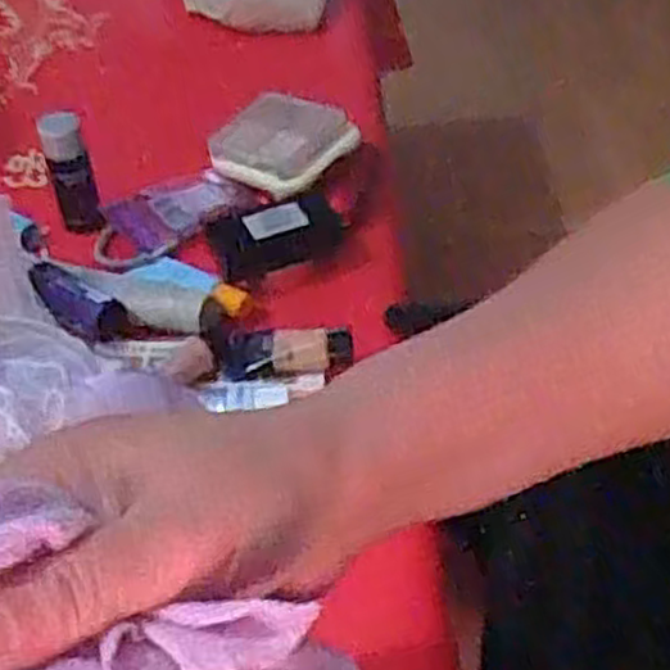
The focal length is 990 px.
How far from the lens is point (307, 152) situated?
1.772 ft

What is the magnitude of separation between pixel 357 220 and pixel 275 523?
0.334 meters

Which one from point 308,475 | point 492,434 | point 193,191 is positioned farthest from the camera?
point 193,191

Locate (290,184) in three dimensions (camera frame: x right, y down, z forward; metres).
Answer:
(-0.024, -0.082, 0.537)

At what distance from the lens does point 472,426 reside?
0.964 feet

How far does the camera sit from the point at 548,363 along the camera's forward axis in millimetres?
305

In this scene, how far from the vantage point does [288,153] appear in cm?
54.2

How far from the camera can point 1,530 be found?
0.719ft

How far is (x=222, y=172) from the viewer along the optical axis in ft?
1.830

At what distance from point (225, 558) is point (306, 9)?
0.594 metres

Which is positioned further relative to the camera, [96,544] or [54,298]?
[54,298]

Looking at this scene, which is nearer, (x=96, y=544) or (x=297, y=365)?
(x=96, y=544)

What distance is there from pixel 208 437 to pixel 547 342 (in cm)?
11.1

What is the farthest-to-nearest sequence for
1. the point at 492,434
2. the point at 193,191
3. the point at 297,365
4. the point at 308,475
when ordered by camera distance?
the point at 193,191
the point at 297,365
the point at 492,434
the point at 308,475

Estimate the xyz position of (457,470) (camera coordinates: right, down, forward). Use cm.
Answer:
(3.7, 4.1, 29.8)

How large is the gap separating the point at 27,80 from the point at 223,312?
0.300 metres

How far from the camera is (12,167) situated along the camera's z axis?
23.72 inches

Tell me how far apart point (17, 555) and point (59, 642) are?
22 mm

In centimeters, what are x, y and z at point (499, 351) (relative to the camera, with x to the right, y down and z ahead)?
(5.0, 0.5, 30.0)

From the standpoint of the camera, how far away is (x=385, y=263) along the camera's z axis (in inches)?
21.91

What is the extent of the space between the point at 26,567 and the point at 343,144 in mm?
373

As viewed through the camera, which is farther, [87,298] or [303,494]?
[87,298]

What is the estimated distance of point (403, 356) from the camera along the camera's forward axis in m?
0.303
